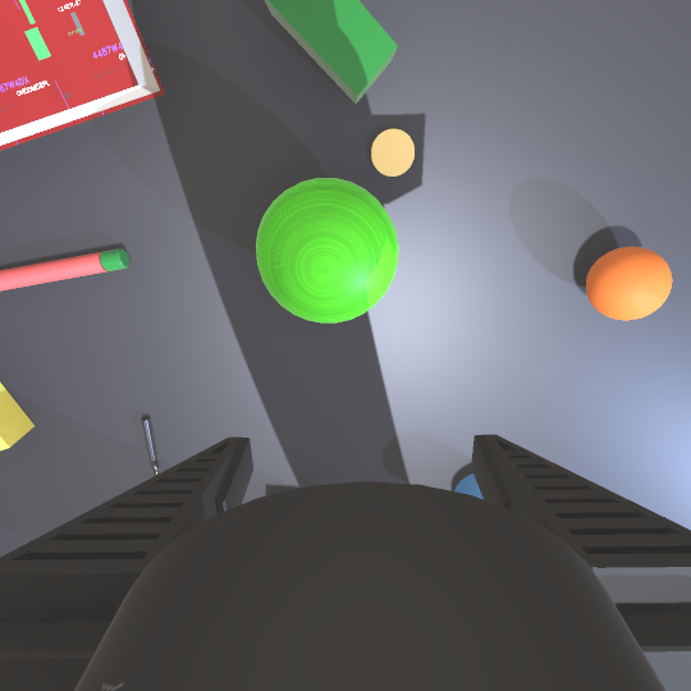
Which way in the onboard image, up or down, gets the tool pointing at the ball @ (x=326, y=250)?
up
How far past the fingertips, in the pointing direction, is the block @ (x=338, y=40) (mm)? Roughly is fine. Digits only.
125
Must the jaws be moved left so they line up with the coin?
nope
